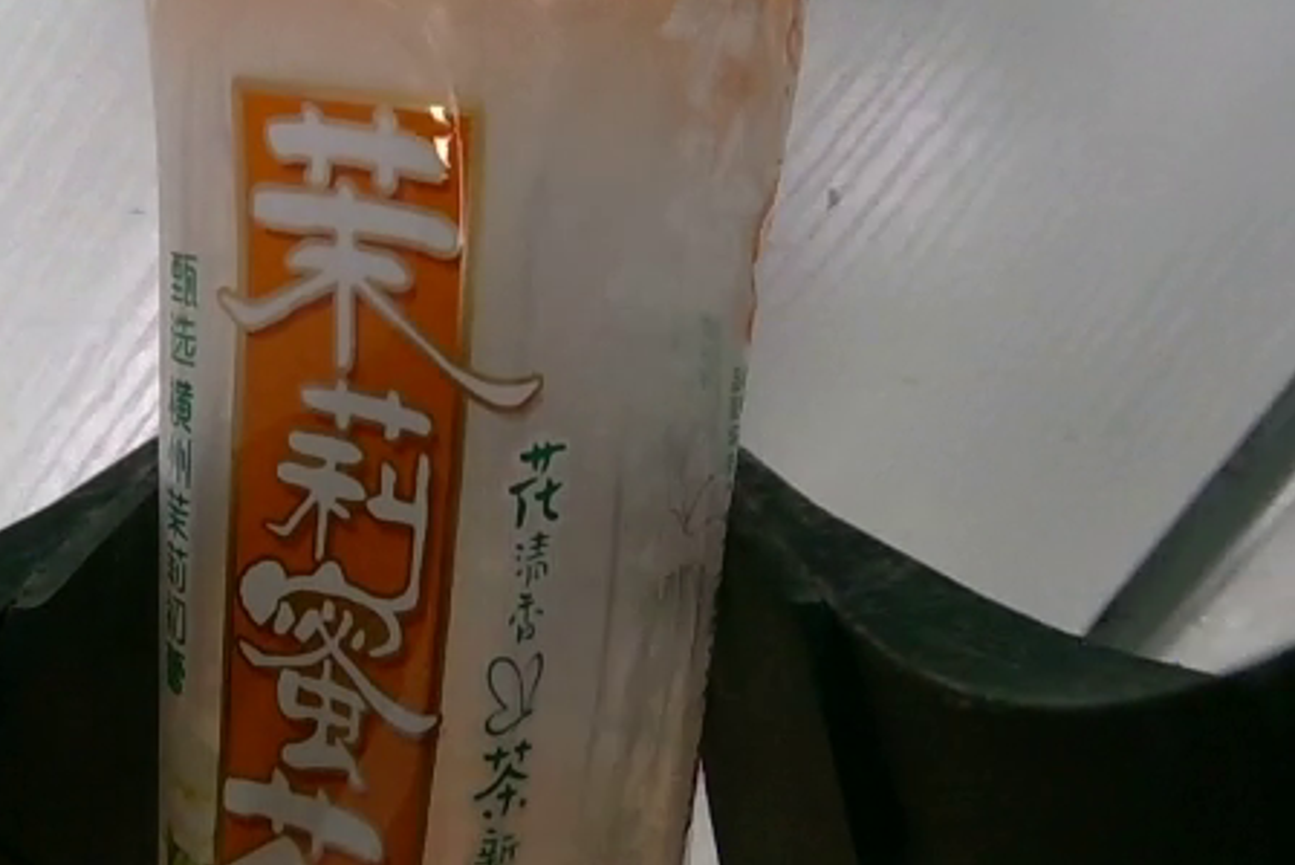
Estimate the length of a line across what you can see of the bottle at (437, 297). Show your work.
Actual size ≈ 4.9 cm
Opposite edges: (163, 297), (753, 297)
Size in pixels = 753 − 163 = 590 px
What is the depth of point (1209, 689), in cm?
4.1
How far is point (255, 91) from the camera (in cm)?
8.3
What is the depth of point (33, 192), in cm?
18.4
